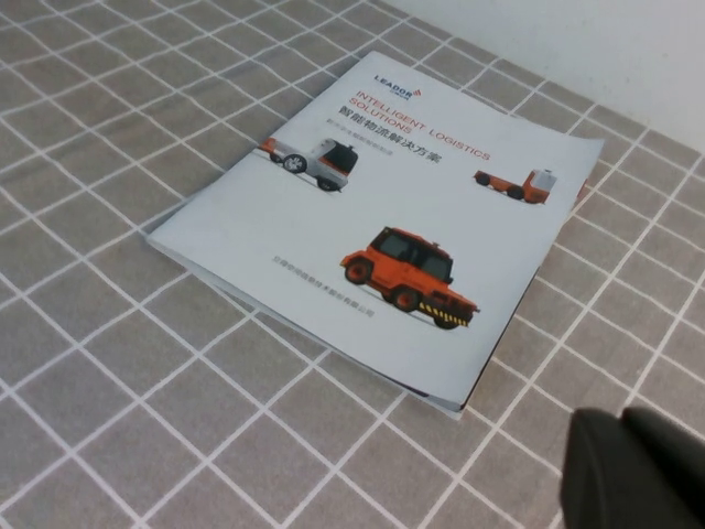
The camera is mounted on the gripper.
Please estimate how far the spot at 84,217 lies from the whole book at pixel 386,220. 0.193 m.
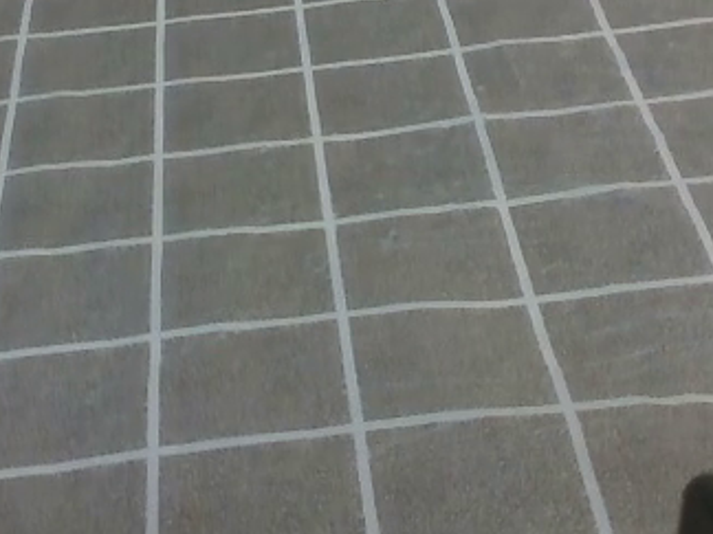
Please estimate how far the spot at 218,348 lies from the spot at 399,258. 0.058 m.
